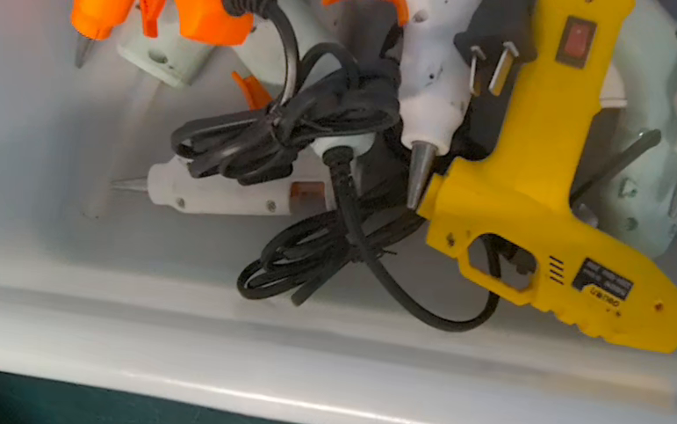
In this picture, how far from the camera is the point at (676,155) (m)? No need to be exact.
Depth: 0.23 metres.

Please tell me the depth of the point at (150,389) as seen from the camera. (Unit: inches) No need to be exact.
Approximately 6 inches.

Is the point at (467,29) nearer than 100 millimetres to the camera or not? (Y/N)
N

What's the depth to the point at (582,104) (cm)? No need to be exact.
It's about 21 centimetres away.

